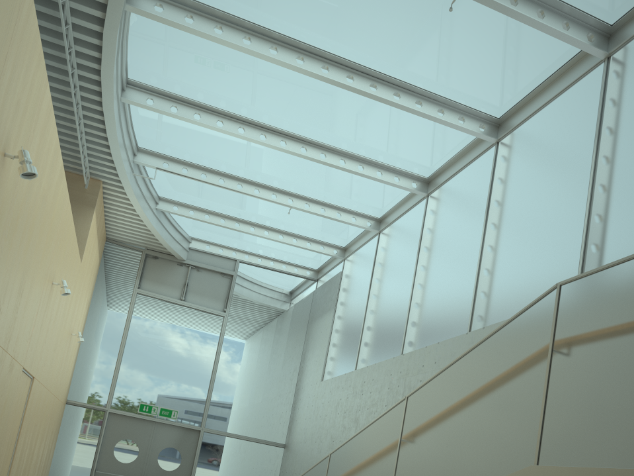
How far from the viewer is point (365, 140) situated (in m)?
8.57

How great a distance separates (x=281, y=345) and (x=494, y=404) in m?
10.00

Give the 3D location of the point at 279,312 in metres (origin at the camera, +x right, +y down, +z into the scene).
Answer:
(-0.87, 1.68, 13.21)

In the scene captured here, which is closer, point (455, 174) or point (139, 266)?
point (455, 174)

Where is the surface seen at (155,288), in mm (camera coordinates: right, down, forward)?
(-3517, 1077, 12477)

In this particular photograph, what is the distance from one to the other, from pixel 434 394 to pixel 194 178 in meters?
6.91

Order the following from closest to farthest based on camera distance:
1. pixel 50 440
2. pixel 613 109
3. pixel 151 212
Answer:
1. pixel 613 109
2. pixel 50 440
3. pixel 151 212

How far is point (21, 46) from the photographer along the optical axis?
4.20m

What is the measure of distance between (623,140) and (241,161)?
569 cm

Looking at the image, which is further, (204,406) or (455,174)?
(204,406)

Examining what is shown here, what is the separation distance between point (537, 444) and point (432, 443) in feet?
3.47

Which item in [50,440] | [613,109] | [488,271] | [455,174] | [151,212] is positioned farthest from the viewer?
[151,212]

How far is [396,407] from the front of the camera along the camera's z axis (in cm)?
438

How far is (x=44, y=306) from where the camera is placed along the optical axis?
667 centimetres

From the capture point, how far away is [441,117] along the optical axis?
24.7ft

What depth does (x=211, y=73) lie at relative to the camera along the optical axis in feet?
25.3

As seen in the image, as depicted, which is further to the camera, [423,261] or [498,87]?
[423,261]

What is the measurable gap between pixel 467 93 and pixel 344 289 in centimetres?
522

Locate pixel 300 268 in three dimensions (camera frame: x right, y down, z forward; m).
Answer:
(-0.39, 0.71, 13.75)

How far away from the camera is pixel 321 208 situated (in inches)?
424

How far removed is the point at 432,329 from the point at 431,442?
3.97 m

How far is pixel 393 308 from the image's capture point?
907 centimetres

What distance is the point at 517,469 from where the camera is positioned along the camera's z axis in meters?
2.82
